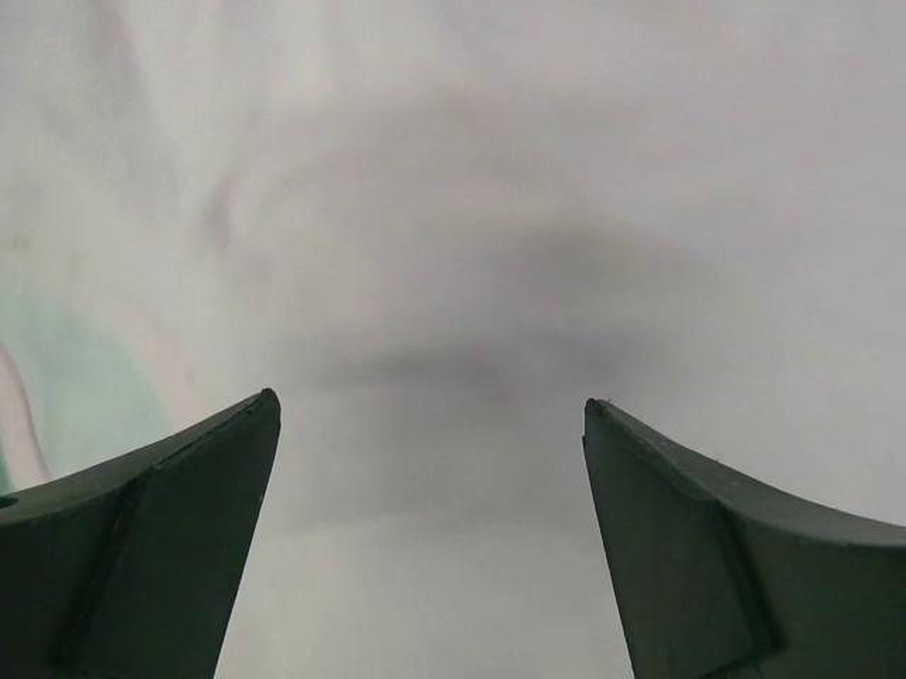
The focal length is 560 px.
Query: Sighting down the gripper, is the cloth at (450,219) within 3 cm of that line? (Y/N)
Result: Y
